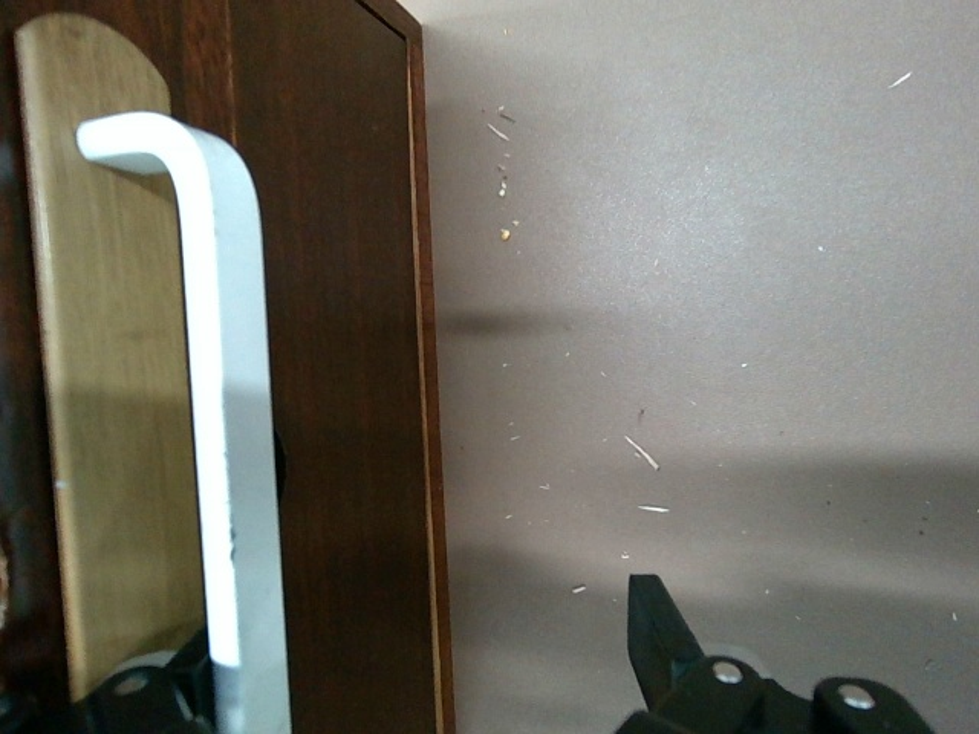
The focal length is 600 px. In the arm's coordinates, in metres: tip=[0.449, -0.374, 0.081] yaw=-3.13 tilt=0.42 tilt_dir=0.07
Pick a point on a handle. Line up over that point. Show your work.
Handle: pixel (144, 144)
Where the gripper would land: (558, 499)
Error right in the picture ≈ -0.030 m
Error up in the picture ≈ 0.111 m
Picture right, in the arm's axes = (cos(yaw), sin(yaw)) = (cos(-3.13), sin(-3.13)) = (-1.000, -0.012)
Picture up, in the arm's axes = (-sin(yaw), cos(yaw)) = (0.012, -1.000)
Move = error right * picture right + error up * picture up = -0.030 * (-1.000, -0.012) + 0.111 * (0.012, -1.000) = (0.031, -0.111) m
Goal = tip + move = (0.449, -0.374) + (0.031, -0.111) = (0.480, -0.485) m
Length of the move = sqrt(0.031^2 + (-0.111)^2) = 0.115 m
Already lined up (within 0.02 m)? 0.115 >= 0.02, so no
